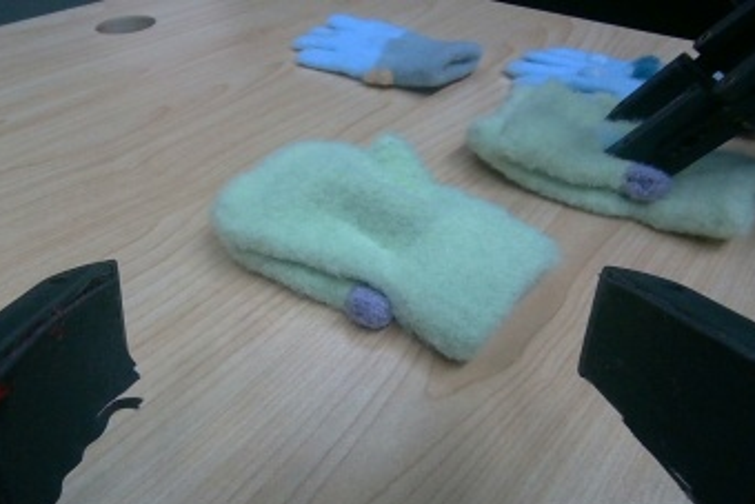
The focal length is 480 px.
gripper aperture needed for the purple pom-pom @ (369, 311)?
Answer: 15 millimetres.
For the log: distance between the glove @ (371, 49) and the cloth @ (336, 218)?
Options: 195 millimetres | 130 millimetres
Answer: 195 millimetres
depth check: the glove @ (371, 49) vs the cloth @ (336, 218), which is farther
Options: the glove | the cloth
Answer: the glove
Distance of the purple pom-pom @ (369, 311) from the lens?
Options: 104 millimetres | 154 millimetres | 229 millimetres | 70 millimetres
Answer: 154 millimetres
